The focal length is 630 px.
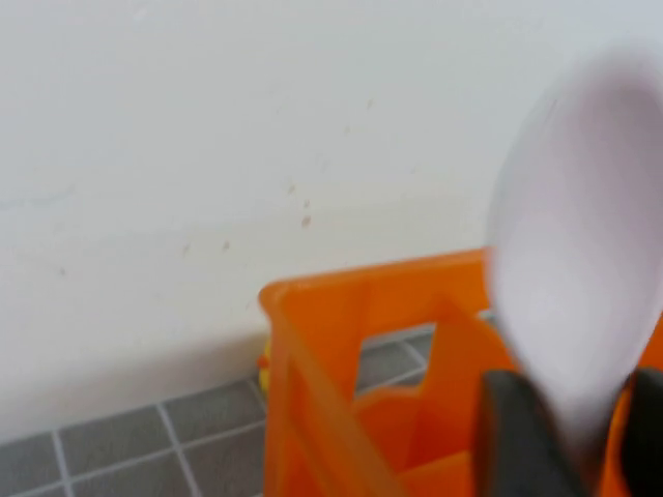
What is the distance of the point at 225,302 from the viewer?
297mm

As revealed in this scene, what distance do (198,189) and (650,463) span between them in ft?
0.656

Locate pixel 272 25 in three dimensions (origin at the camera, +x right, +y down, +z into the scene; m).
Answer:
(-0.021, -0.091, 0.241)

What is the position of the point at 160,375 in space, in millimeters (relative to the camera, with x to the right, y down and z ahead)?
(-79, 53, 297)

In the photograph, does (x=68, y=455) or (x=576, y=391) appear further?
(x=68, y=455)

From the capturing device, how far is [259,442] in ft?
0.951

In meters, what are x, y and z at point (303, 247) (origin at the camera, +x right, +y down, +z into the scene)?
(-0.012, -0.007, 0.310)

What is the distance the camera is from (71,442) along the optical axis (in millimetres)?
277

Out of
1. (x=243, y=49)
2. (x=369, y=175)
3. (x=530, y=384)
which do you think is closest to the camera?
(x=530, y=384)

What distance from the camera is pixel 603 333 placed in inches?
4.36

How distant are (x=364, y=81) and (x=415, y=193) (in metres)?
0.077

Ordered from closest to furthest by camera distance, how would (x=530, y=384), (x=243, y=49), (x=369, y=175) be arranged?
(x=530, y=384), (x=243, y=49), (x=369, y=175)

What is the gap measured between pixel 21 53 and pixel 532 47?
0.778ft

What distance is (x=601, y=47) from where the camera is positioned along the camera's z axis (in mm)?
348

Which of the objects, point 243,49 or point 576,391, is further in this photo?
point 243,49

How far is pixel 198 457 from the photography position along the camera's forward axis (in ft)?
0.920

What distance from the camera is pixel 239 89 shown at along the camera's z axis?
0.248 m

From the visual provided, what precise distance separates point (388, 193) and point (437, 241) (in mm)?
57

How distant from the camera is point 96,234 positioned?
24.5 cm

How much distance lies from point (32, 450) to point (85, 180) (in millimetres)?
122

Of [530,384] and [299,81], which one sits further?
[299,81]

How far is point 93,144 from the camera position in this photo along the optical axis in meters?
0.229
